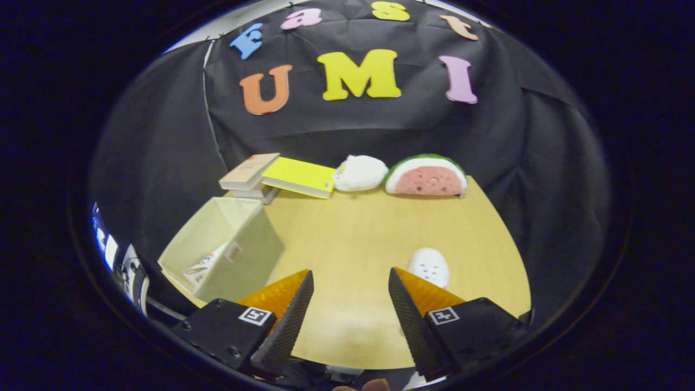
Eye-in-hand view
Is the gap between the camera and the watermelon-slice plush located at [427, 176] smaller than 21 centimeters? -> no
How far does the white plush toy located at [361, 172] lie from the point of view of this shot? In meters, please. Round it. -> 0.58 meters
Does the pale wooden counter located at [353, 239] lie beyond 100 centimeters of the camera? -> no
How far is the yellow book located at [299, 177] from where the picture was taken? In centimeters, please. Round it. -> 60 centimeters
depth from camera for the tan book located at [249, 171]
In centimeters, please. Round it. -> 59 centimeters
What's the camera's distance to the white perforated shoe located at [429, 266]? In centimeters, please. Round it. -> 29 centimeters
